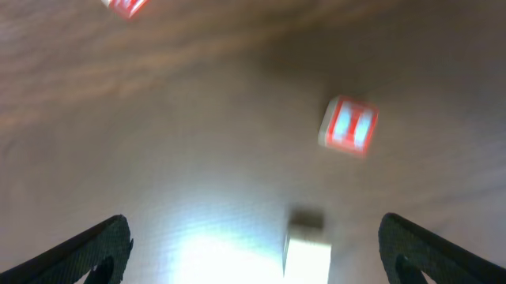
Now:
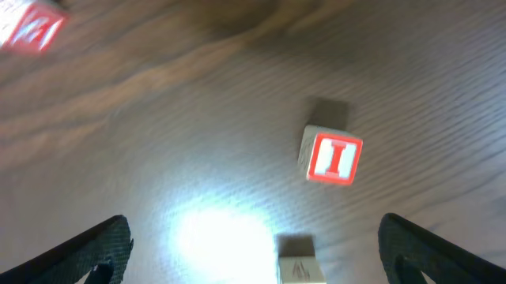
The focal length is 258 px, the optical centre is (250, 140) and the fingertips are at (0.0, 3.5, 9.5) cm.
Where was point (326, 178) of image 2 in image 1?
[343, 147]
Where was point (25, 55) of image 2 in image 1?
[118, 17]
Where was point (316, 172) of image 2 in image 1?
[334, 139]
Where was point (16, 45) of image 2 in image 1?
[118, 5]
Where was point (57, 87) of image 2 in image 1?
[131, 45]
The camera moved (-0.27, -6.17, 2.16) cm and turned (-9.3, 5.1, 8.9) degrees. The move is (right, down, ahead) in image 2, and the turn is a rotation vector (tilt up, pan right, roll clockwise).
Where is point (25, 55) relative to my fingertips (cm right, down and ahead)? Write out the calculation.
In image 1: (118, 17)
Lens distortion: small
Corrected for the turn = (118, 17) rotated by (9.3, -5.1, -8.9) degrees = (49, -20)
Shift in y = -20 - 55 = -75 px
Pixels from centre = -20 - 140 = -160 px
Depth = (focal length * move down - pixels from centre * move ahead) / shift = (258 * (-6.17) - (-160) * 2.16) / (-75) = (-1591.86 - (-345.6)) / (-75) = -1246.26 / (-75) = 16.6 cm
Right of the camera: about -14.7 cm
Down from the camera: about -5.5 cm
Offset = (right, down, depth) - fingertips = (-14.7, -5.5, 16.6) - (0.0, 3.5, 9.5) = (-14.7, -9.0, 7.1) cm
Between the fingers? no
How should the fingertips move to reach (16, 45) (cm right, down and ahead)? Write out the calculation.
In image 1: (118, 5)
Lens distortion: small
Corrected for the turn = (118, 5) rotated by (9.3, -5.1, -8.9) degrees = (45, -35)
Shift in y = -35 - 45 = -80 px
Pixels from centre = -35 - 140 = -175 px
Depth = (focal length * move down - pixels from centre * move ahead) / shift = (258 * (-6.17) - (-175) * 2.16) / (-80) = (-1591.86 - (-378)) / (-80) = -1213.86 / (-80) = 15.2 cm
Right of the camera: about -14.0 cm
Down from the camera: about -5.7 cm
Offset = (right, down, depth) - fingertips = (-14.0, -5.7, 15.2) - (0.0, 3.5, 9.5) = (-14.0, -9.2, 5.7) cm
Between the fingers? no
